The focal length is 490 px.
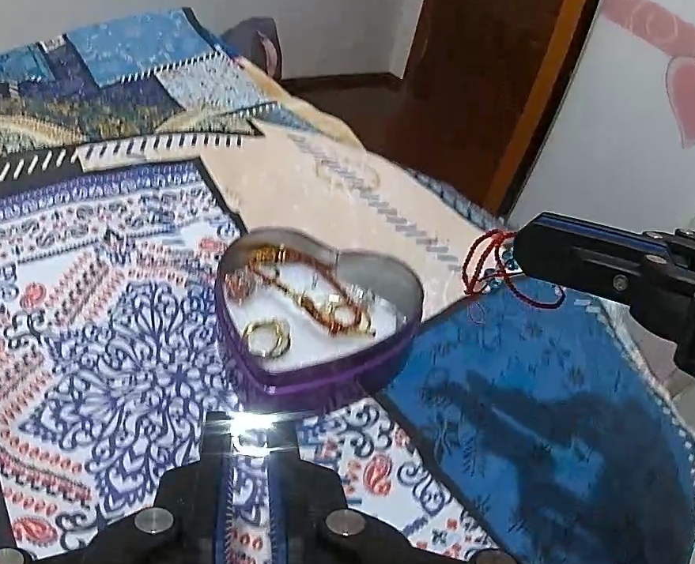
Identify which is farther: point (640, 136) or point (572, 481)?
point (640, 136)

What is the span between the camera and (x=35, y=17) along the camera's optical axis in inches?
40.06

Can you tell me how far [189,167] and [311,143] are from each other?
12.5cm

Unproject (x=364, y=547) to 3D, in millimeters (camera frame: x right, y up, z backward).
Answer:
(4, -43, -71)

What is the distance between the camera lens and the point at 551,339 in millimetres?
267

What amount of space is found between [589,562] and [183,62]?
2.414 feet

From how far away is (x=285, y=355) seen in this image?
206 mm

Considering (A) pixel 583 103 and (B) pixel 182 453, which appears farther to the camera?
(A) pixel 583 103

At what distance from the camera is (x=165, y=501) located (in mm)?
81

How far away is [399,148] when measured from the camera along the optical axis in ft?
6.10

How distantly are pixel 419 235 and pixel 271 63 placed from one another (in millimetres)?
1286

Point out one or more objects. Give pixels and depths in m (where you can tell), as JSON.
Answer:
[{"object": "patterned bedspread", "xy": [93, 349], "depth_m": 0.203}, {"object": "purple heart-shaped tin", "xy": [313, 378], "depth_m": 0.191}, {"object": "bracelet", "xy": [494, 264]}]

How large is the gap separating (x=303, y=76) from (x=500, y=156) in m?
0.88

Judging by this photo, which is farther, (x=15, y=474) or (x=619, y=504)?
(x=619, y=504)

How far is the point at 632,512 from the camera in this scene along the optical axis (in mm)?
198

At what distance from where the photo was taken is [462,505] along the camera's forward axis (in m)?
0.19

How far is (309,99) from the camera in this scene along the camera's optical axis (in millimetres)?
1950

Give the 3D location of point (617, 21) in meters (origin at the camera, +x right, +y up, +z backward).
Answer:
(0.679, 0.613, -0.911)
